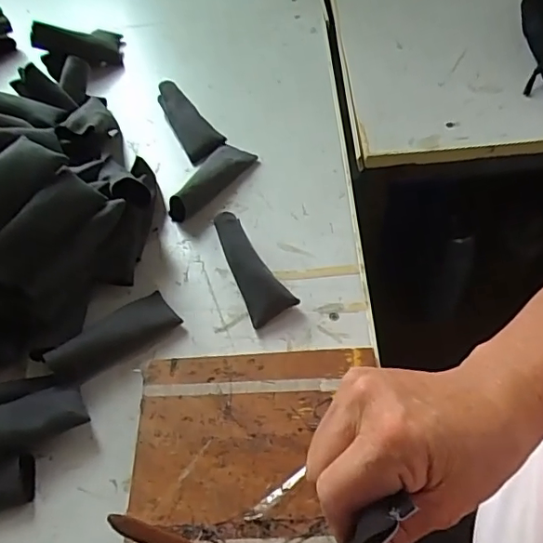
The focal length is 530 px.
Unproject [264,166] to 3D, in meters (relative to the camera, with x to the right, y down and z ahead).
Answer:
(-0.007, -0.107, 0.541)

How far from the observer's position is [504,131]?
1.726ft

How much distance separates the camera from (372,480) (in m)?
0.203

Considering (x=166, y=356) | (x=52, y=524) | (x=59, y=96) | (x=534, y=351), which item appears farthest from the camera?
(x=59, y=96)

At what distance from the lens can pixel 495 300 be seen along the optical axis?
992 mm

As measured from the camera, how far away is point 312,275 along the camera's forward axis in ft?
1.518

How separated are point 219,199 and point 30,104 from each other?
0.712 ft

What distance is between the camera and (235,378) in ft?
1.311

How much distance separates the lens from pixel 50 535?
0.361 m

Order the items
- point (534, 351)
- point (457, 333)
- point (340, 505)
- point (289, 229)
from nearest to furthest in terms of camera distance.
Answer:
point (340, 505) < point (534, 351) < point (289, 229) < point (457, 333)

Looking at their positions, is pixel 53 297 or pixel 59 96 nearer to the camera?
pixel 53 297

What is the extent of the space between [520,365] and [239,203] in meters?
0.330

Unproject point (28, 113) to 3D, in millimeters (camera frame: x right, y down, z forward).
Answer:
(-242, -157, 524)

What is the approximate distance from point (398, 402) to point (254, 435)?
186 millimetres

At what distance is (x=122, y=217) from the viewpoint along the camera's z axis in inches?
17.64

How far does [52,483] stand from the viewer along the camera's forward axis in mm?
381

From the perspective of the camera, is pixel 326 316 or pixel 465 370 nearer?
pixel 465 370

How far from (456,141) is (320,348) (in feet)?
0.868

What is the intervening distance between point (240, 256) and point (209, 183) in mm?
97

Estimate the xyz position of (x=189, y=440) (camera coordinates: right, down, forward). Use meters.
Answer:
(-0.059, 0.121, 0.378)

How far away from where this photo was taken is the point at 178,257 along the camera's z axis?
49.2cm

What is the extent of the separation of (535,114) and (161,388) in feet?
1.477

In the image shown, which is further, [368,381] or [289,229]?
[289,229]
